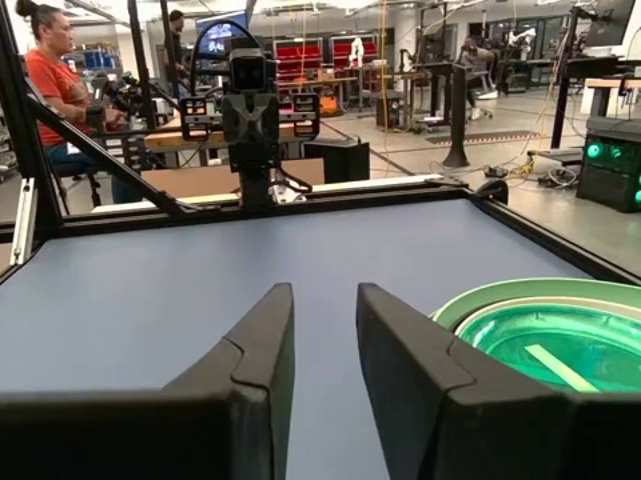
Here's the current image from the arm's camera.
Which has more distance from the camera: point (x=338, y=50) or point (x=321, y=322)?
(1) point (x=338, y=50)
(2) point (x=321, y=322)
1
Which has more distance from the camera: point (x=411, y=119) or point (x=549, y=334)?
(1) point (x=549, y=334)
(2) point (x=411, y=119)
2
Which has more distance from the camera: point (x=139, y=294) or point (x=156, y=386)?
(1) point (x=156, y=386)
(2) point (x=139, y=294)
2
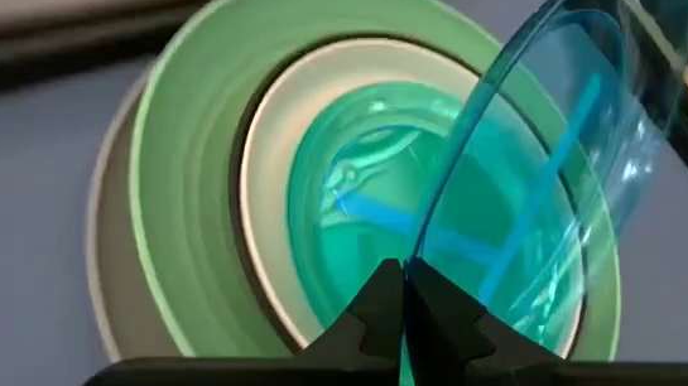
Which has more distance from the camera: point (x=168, y=162) or point (x=345, y=270)?
(1) point (x=168, y=162)
(2) point (x=345, y=270)
2
